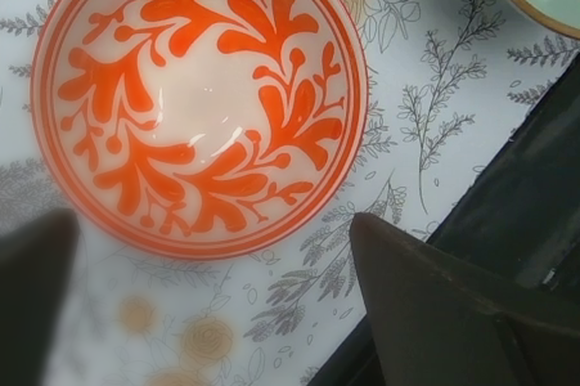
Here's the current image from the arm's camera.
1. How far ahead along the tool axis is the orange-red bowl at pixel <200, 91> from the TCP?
approximately 7.8 cm
